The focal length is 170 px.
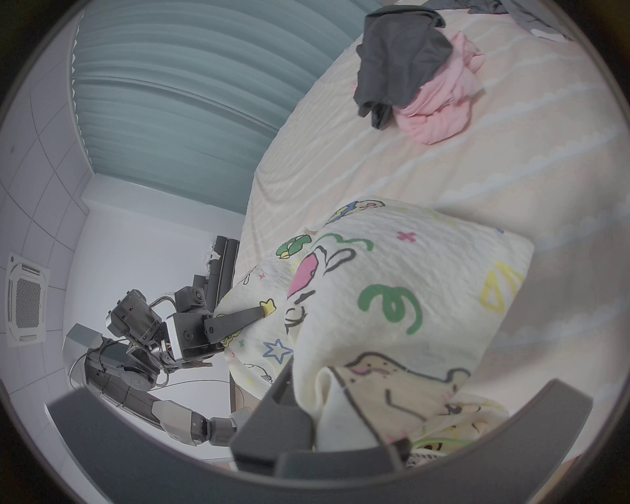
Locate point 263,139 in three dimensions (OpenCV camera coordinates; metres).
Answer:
(-0.497, -1.092, 1.422)

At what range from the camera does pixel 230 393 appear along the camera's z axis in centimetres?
192.9

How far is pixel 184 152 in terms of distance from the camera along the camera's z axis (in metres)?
1.398

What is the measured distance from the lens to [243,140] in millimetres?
1406

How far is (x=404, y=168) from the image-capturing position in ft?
0.716

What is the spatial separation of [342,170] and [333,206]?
88 millimetres

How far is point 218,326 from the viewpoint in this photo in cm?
14.9

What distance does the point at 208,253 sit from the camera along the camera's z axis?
2.241 meters

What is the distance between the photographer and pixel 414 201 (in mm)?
198

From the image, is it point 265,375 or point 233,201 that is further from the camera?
point 233,201

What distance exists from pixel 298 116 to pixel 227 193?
5.746 ft

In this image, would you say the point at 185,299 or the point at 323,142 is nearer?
the point at 185,299

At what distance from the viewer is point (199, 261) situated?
2.168 meters

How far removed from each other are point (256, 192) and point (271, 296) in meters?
1.093

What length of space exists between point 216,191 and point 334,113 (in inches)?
87.12

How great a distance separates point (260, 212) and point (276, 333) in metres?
0.805

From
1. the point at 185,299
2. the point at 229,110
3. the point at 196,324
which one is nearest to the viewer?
the point at 196,324

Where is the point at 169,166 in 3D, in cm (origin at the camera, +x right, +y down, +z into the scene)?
(-177.8, -104.6, 151.9)

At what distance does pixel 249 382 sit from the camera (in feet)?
0.501

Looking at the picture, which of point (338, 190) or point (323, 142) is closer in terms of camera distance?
point (338, 190)

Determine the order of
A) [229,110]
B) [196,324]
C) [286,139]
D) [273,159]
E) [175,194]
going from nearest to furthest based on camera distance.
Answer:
[196,324]
[286,139]
[273,159]
[229,110]
[175,194]

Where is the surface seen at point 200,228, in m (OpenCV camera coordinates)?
(-1.703, -0.345, 2.207)

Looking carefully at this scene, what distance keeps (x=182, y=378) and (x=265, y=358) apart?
2.850 meters
